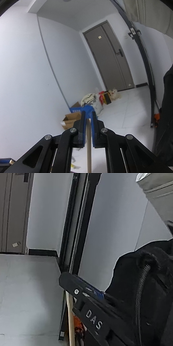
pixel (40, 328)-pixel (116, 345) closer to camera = pixel (116, 345)
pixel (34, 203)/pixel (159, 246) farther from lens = pixel (34, 203)
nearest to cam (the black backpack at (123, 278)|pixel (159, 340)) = pixel (159, 340)
